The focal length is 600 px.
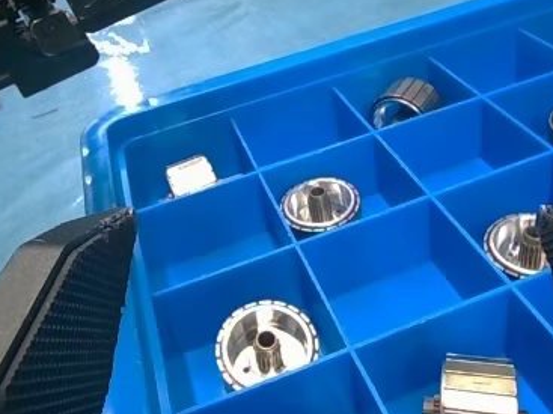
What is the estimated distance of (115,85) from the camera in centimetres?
45.1

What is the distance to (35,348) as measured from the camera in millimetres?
67

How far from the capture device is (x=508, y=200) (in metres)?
0.245

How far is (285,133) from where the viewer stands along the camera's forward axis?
30.1 centimetres

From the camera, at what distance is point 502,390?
0.178 meters

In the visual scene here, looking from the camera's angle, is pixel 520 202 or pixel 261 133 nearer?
pixel 520 202

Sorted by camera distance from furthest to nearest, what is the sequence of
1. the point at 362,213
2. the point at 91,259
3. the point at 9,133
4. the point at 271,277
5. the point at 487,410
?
the point at 9,133 > the point at 362,213 > the point at 271,277 > the point at 487,410 > the point at 91,259

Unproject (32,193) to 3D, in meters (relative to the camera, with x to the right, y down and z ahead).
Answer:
(-0.149, -0.008, 0.361)

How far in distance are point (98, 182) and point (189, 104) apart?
6.1 cm

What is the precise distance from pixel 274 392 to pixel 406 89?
0.169 m

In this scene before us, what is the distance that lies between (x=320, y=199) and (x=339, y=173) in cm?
2.4

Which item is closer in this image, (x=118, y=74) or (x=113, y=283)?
(x=113, y=283)

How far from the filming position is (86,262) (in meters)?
0.082

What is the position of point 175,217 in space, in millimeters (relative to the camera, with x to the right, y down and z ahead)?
(-43, 4, 256)

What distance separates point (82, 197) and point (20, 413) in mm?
296

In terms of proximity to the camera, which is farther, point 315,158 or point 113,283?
point 315,158

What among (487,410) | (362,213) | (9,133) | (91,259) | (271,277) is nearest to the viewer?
(91,259)

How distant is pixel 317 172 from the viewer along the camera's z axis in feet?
0.875

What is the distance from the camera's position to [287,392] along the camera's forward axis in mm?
188

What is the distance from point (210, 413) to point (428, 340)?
0.073 meters

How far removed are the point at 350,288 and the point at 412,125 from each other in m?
0.079

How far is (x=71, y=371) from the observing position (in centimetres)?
7.6

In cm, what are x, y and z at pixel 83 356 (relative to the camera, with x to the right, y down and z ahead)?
(-2.5, 2.0, 8.0)
